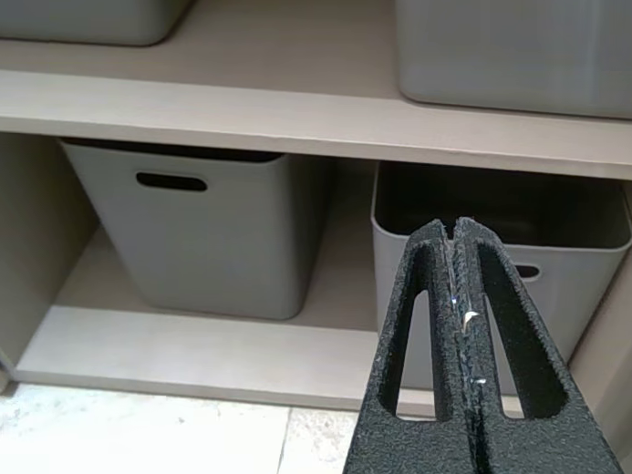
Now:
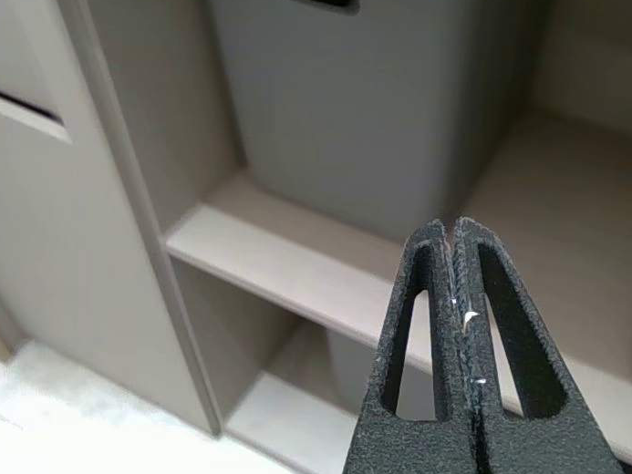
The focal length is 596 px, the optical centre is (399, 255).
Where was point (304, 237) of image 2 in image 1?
[5, 61]
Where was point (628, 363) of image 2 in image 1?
[391, 88]
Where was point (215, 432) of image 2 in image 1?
[6, 387]
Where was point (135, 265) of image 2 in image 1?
out of view
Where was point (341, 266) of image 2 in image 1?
[58, 76]
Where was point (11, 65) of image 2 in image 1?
out of view
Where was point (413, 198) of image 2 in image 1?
out of view
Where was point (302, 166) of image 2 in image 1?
out of view
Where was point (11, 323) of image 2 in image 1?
out of view
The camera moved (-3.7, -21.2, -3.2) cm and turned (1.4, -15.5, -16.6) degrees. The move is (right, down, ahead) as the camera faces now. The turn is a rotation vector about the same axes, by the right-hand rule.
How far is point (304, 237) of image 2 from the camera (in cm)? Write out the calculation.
Match in image 1: (5, 61)
Lens distortion: small
Corrected for the turn = (5, 61) rotated by (-1.4, 15.5, 16.6) degrees = (264, 27)
Parallax in y = 27 - 237 = -210 px
Pixels from centre = 27 - 255 = -228 px
Depth = (focal length * move down - pixels from centre * move ahead) / parallax = (596 * (-21.2) - (-228) * (-3.2)) / (-210) = (-12635.2 - 729.6) / (-210) = -13364.8 / (-210) = 63.6 cm
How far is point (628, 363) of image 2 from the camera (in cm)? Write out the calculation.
Match in image 1: (391, 88)
Lens distortion: small
Corrected for the turn = (391, 88) rotated by (-1.4, 15.5, 16.6) degrees = (602, 125)
Parallax in y = 125 - 363 = -238 px
Pixels from centre = 125 - 255 = -130 px
Depth = (focal length * move down - pixels from centre * move ahead) / parallax = (596 * (-21.2) - (-130) * (-3.2)) / (-238) = (-12635.2 - 416) / (-238) = -13051.2 / (-238) = 54.8 cm
